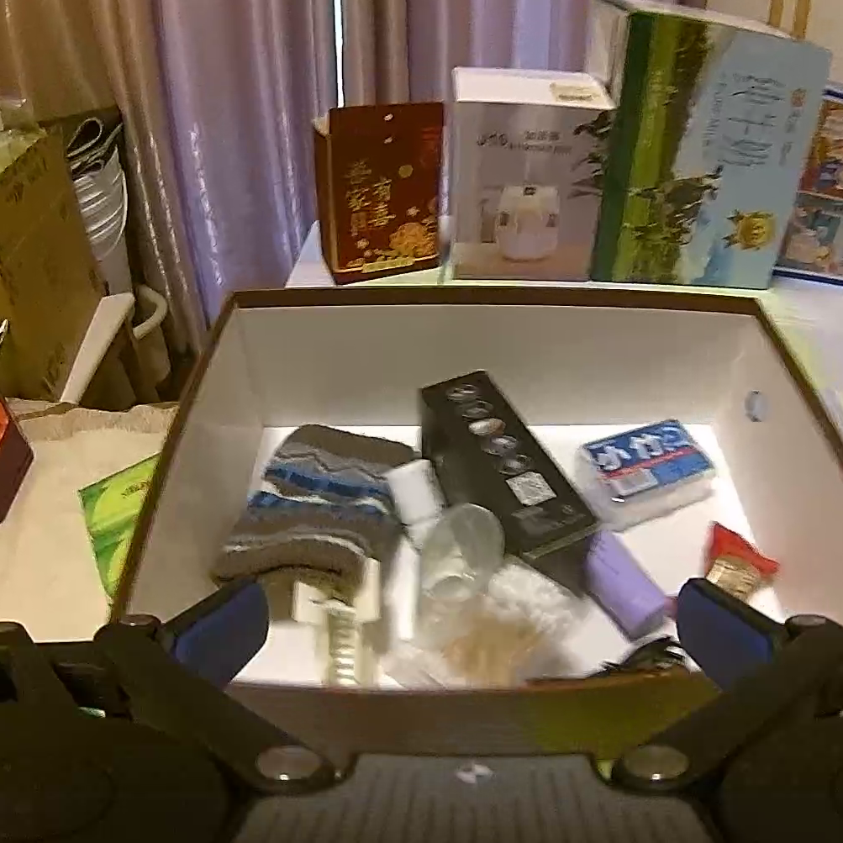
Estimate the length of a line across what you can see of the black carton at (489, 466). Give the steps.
Physical span ~ 14.1 cm
Edges: (429, 387), (583, 589)
Span in the image = sqrt((583 - 429)**2 + (589 - 387)**2) = 254 px
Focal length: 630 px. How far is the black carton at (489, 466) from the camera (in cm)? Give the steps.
Depth = focal length * physical span / span in the image = 630 * 14.1 / 254 = 35.0 cm
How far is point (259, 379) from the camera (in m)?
0.400
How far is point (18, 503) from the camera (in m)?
0.694
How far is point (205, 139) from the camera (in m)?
1.295
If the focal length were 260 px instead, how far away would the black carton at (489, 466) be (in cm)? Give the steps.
Depth = focal length * physical span / span in the image = 260 * 14.1 / 254 = 14.4 cm
